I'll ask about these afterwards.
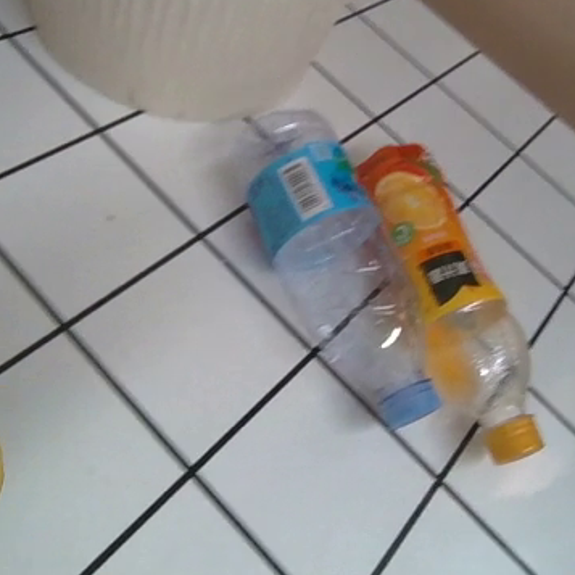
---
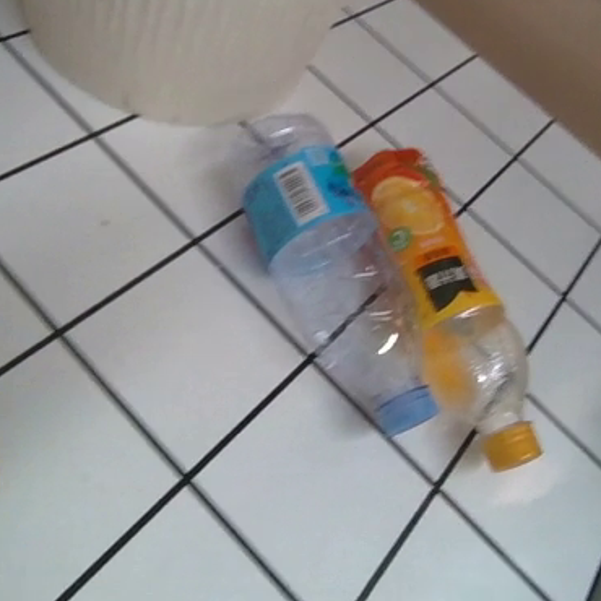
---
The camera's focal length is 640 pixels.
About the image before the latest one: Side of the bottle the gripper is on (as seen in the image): left
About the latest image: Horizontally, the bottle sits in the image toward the right.
